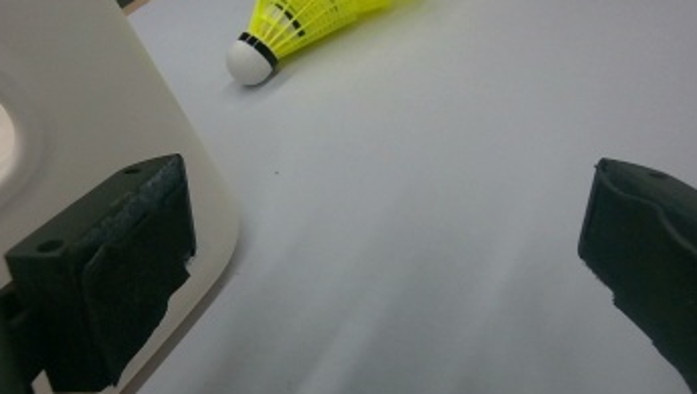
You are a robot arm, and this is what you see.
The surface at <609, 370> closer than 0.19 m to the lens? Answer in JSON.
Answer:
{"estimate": true}
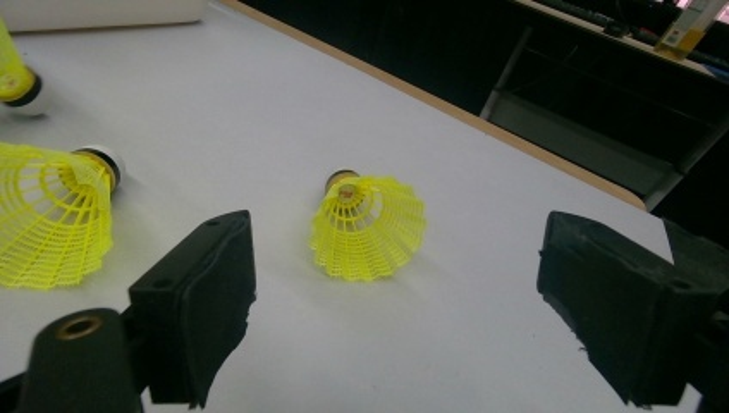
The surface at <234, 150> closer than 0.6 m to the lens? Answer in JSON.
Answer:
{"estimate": true}
